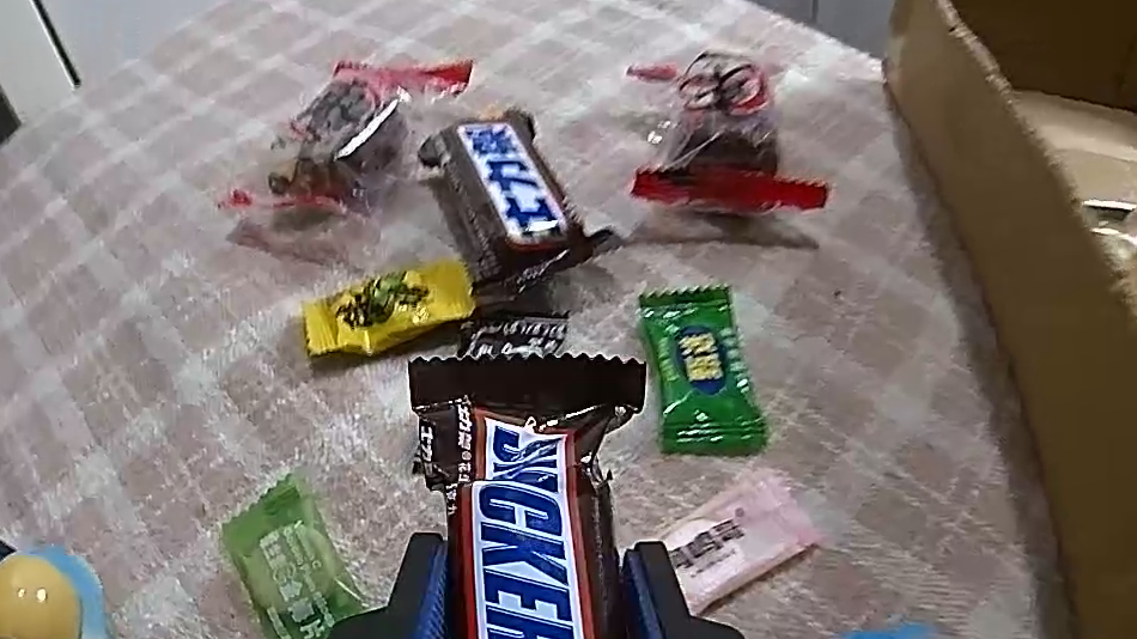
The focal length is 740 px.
If this photo were printed across a two-page spread, which page would the jelly cup at x=29, y=590 be on, right or left? Left
If a flash went off at the camera, which object would its light reach first, the jelly cup at x=29, y=590 or the yellow candy at x=388, y=309? The jelly cup
When the yellow candy at x=388, y=309 is spotted before the pink packet at x=741, y=534 during a straight side-to-side glance across the photo, toward which side, left or right, is the glance moving? Right
After spinning the image half a turn, is the yellow candy at x=388, y=309 on the left-hand side? No
